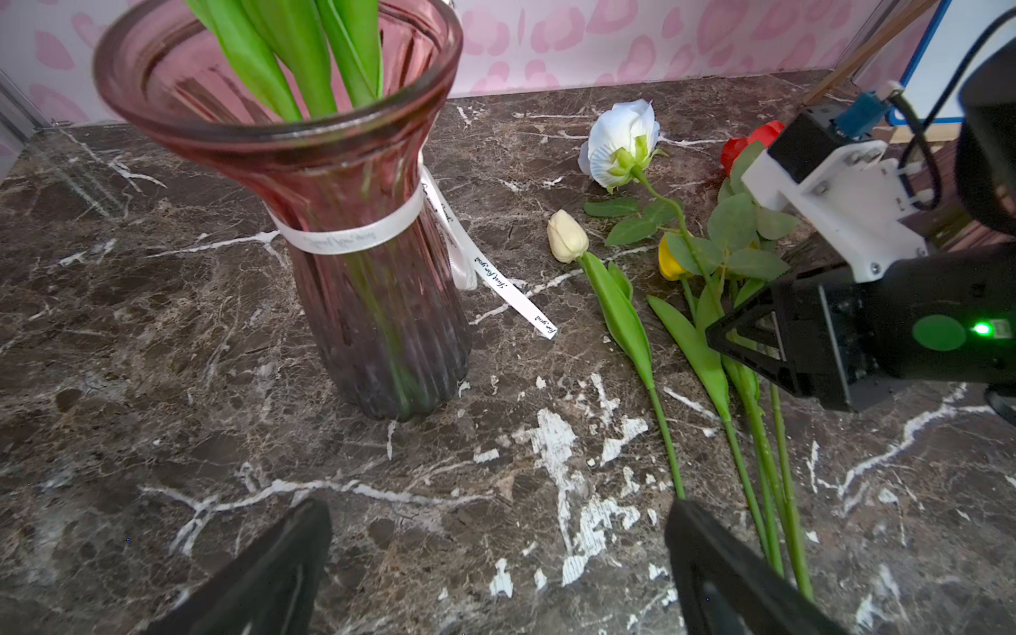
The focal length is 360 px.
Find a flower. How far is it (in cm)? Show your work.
Pixel: (619, 146)
Edges: (595, 122), (649, 162)
Size in the image = √((649 − 595)² + (162 − 122)²) = 67 px
Real size ≈ 6.5 cm
Distance = focal length × real size ÷ size in the image = 360 × 6.5 ÷ 67 = 34.9 cm
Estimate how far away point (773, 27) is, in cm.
54.0
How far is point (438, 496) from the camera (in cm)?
24.1
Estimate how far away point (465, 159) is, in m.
0.42
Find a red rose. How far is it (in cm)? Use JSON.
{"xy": [735, 144], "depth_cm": 39.0}
